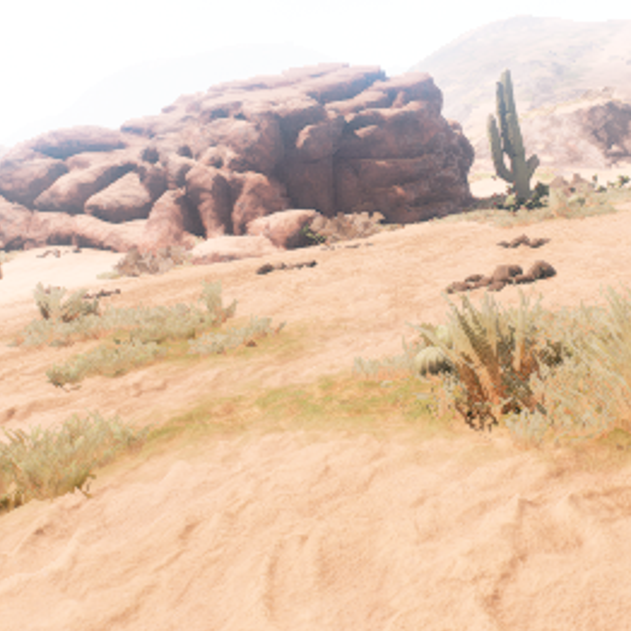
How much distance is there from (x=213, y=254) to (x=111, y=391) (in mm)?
9212

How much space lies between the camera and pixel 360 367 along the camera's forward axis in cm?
349

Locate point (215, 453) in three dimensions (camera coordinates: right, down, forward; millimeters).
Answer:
(-334, 438, 2820)

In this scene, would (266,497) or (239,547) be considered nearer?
(239,547)

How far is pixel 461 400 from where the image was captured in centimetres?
275

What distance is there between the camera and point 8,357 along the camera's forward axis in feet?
19.9

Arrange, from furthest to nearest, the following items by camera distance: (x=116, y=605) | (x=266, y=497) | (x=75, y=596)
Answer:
(x=266, y=497)
(x=75, y=596)
(x=116, y=605)

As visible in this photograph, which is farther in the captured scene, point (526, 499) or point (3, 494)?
point (3, 494)

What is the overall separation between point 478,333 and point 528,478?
60cm

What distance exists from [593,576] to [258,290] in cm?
616

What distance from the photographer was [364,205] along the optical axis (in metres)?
16.3

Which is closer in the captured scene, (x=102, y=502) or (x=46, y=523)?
(x=46, y=523)

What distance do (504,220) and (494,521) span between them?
9592 mm

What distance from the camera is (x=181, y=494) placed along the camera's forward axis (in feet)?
8.21

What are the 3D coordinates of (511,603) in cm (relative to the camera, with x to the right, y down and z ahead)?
(38, 52, 159)

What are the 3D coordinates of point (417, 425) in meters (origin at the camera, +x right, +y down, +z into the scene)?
(0.35, 0.34, 2.74)

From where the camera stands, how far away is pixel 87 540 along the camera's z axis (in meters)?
2.24

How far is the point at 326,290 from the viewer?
6.83 meters

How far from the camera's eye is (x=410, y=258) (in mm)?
8369

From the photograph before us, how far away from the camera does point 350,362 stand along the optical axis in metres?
3.97

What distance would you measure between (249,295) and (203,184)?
30.9 feet

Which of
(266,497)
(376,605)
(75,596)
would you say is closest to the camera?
(376,605)

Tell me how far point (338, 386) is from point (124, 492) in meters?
1.17
